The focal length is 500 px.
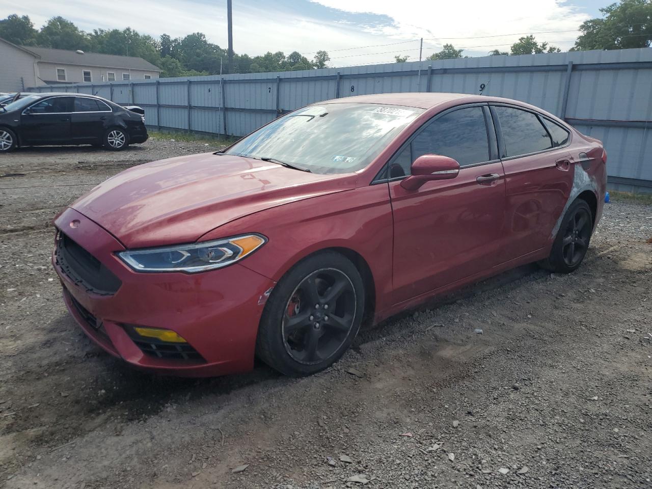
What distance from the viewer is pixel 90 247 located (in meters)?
2.58

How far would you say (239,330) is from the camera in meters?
2.54

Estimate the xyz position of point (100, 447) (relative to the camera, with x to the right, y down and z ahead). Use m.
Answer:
(-1.04, 0.93, 2.31)

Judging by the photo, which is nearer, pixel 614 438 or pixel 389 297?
pixel 614 438

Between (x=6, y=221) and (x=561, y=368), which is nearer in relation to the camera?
(x=561, y=368)

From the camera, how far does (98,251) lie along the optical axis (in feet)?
8.28

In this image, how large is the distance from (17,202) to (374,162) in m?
6.19

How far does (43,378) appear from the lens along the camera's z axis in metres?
2.84

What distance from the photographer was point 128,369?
9.66 feet

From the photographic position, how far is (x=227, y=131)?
66.4 feet

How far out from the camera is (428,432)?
2.51m

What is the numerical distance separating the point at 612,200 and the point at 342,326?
8223mm

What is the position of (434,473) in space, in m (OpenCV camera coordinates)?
(0.48, 1.02, 2.24)

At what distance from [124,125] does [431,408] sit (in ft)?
45.3

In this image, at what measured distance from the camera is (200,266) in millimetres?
2400

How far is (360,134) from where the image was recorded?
11.4 ft

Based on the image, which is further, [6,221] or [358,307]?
[6,221]

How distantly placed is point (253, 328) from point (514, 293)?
2748 mm

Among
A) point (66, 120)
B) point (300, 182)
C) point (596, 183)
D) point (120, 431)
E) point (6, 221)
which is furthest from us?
point (66, 120)

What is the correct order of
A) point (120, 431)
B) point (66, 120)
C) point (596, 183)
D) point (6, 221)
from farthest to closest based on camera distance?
point (66, 120) > point (6, 221) > point (596, 183) > point (120, 431)

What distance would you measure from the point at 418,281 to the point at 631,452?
4.86 ft

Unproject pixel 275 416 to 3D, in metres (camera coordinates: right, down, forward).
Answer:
(-0.26, 0.89, 2.60)

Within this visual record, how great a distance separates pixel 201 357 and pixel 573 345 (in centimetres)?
254
